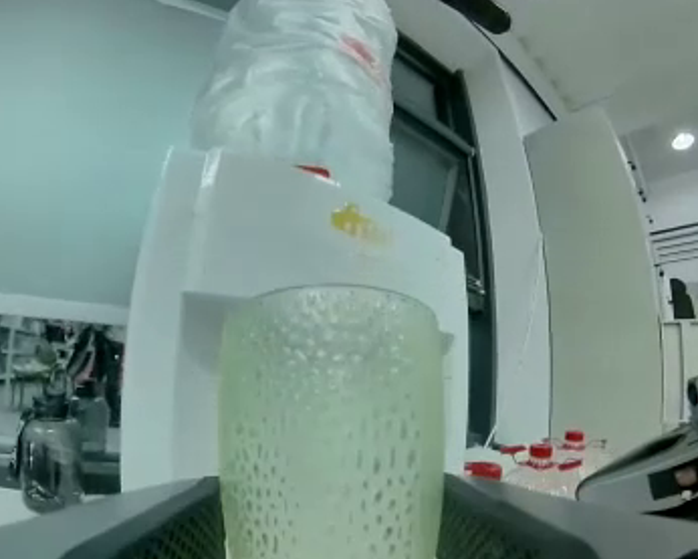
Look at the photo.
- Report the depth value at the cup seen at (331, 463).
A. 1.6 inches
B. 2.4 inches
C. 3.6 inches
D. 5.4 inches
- B. 2.4 inches
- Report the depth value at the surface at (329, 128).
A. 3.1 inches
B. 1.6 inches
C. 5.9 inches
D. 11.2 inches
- D. 11.2 inches
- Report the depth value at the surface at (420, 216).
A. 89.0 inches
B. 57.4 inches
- B. 57.4 inches
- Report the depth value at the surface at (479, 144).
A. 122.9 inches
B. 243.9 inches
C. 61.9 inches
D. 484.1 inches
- C. 61.9 inches
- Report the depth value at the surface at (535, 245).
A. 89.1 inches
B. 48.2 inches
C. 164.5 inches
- B. 48.2 inches
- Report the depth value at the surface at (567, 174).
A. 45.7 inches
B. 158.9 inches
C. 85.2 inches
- A. 45.7 inches
